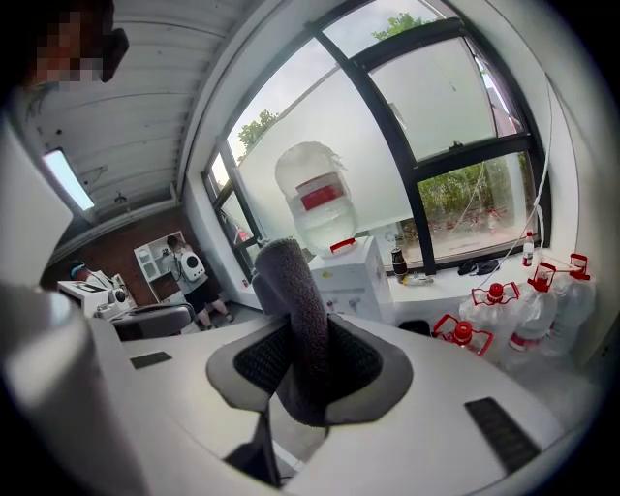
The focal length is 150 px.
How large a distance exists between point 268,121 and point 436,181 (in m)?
1.517

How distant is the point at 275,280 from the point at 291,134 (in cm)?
141.7

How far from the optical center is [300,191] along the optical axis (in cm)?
53.3

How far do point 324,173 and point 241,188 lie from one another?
1.611 meters

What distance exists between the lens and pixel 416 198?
0.749 metres

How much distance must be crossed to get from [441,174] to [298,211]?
84.7cm

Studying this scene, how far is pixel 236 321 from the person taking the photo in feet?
7.106

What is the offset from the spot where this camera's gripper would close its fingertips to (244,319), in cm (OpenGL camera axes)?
(-109.1, -116.3, -203.5)

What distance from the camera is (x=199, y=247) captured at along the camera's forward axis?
9.137 ft

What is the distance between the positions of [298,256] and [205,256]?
3595 millimetres

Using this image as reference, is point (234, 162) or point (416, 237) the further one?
point (234, 162)

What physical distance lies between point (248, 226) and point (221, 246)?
2.517 feet

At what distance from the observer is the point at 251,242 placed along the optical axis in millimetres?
2108

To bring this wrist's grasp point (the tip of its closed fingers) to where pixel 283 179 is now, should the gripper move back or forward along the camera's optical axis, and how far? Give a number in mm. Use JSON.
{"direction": "forward", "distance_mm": 465}

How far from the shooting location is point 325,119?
0.895 meters

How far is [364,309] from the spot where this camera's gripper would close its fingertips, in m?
0.563

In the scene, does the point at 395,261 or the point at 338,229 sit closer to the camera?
the point at 338,229

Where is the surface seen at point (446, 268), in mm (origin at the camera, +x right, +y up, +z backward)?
(937, -164, -804)

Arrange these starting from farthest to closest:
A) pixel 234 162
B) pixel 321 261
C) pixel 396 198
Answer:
pixel 234 162 → pixel 396 198 → pixel 321 261

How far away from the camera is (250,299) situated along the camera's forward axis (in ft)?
7.167

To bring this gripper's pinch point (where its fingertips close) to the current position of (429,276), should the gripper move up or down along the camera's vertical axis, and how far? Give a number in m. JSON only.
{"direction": "down", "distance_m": 0.162}

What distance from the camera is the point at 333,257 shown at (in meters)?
0.625

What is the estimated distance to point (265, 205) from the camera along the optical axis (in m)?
1.640

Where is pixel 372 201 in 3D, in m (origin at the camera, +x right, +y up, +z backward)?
(0.437, 0.311, -0.984)

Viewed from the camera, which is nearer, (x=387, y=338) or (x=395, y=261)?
(x=387, y=338)

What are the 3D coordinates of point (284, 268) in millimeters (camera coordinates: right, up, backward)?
(-18, -16, -97)

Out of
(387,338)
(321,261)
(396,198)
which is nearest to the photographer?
(387,338)
